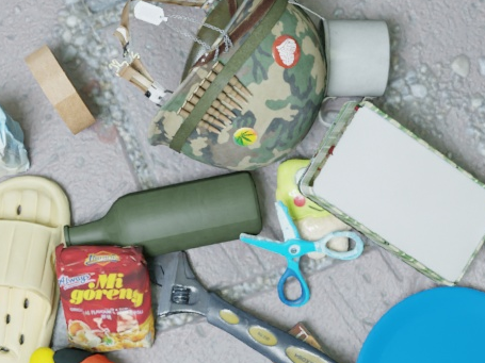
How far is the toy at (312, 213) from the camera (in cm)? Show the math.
Edge pixels: (288, 159), (343, 250)
Actual size ≈ 11.5 cm
Size in pixels = √((343 - 288)² + (250 - 159)²) = 106 px
Focal length ≈ 980 px
Depth = focal length · actual size / size in pixels = 980 · 11.5 / 106 = 106.3 cm
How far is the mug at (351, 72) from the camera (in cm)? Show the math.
Edge pixels: (331, 20), (327, 126)
Actual size ≈ 11.3 cm
Size in pixels = √((331 - 327)² + (126 - 20)²) = 106 px
Depth = focal length · actual size / size in pixels = 980 · 11.3 / 106 = 104.5 cm
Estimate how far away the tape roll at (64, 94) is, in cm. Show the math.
Edge pixels: (34, 51), (85, 129)
Actual size ≈ 9.8 cm
Size in pixels = √((85 - 34)² + (129 - 51)²) = 93 px
Depth = focal length · actual size / size in pixels = 980 · 9.8 / 93 = 103.3 cm
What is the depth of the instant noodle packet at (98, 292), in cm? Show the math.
Edge pixels: (104, 245), (104, 352)
Actual size ≈ 11.3 cm
Size in pixels = 352 - 245 = 107 px
Depth = focal length · actual size / size in pixels = 980 · 11.3 / 107 = 103.5 cm
